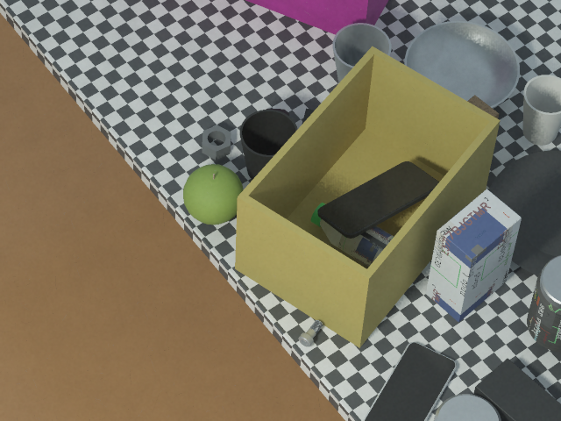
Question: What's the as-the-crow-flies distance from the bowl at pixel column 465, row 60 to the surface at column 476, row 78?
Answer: The estimated distance from the surface at column 476, row 78 to the bowl at pixel column 465, row 60 is 0.03 m.

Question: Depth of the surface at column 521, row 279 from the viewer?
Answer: The estimated depth of the surface at column 521, row 279 from the camera is 2.76 m.

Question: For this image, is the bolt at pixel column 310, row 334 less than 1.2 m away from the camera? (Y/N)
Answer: N

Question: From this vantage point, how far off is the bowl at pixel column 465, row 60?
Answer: In this image, the depth of the bowl at pixel column 465, row 60 is roughly 2.96 m.

